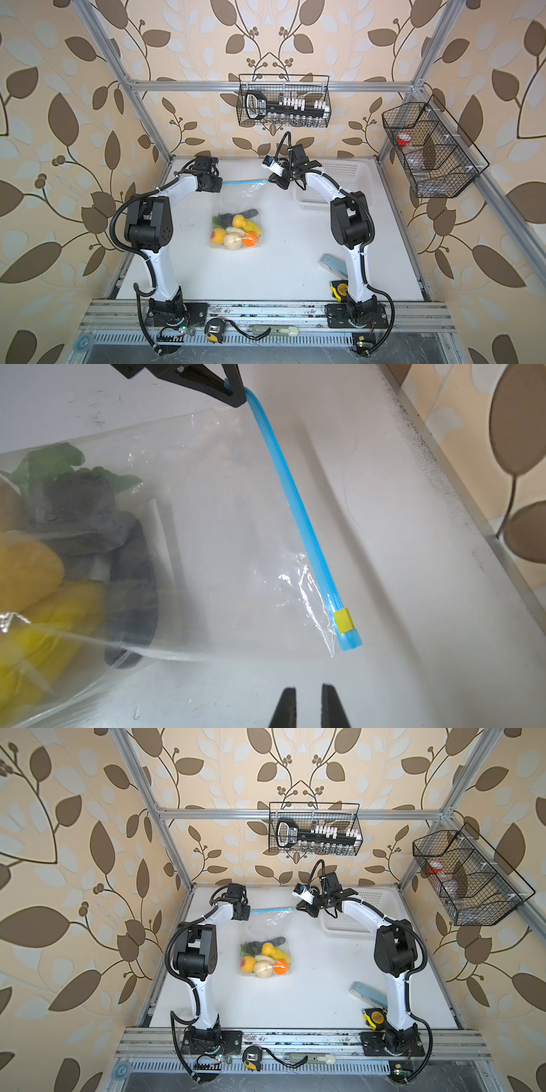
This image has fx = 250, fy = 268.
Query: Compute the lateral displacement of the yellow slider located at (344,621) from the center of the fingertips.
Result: 0.028 m to the right to line up with the yellow slider located at (344,621).
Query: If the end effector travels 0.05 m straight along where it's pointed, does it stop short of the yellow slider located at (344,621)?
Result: yes
